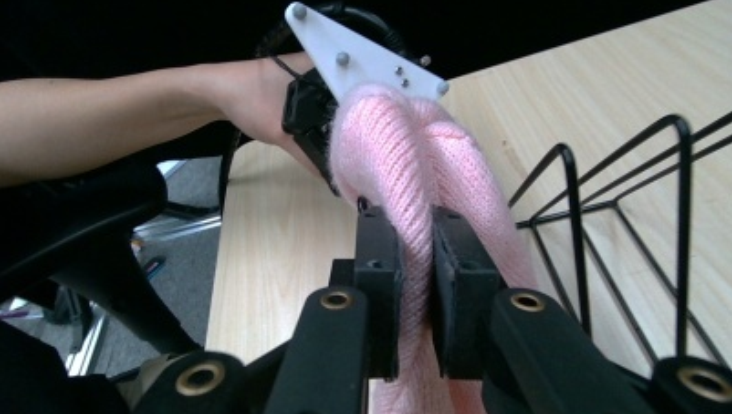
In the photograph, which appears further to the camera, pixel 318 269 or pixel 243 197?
pixel 243 197

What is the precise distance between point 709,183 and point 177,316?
1.246 m

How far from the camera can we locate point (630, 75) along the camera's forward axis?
37.8 cm

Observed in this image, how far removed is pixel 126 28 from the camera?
2.773 feet

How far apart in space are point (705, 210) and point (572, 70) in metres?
0.193

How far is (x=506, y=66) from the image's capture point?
438 mm

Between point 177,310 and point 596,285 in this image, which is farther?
point 177,310

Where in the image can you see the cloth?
(420, 172)

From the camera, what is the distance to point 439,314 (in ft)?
0.278

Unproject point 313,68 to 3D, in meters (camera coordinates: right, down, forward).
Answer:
(-0.032, -0.084, 0.241)

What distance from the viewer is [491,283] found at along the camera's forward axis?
7.3 cm

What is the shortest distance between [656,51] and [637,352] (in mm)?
313

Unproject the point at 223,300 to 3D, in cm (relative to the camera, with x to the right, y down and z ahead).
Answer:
(-11.9, 7.8, 33.3)

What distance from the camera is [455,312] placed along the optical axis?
75mm

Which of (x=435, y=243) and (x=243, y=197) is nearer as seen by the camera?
(x=435, y=243)

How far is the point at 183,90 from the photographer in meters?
0.288

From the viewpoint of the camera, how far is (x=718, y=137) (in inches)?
12.28

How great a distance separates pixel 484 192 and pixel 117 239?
0.417 meters
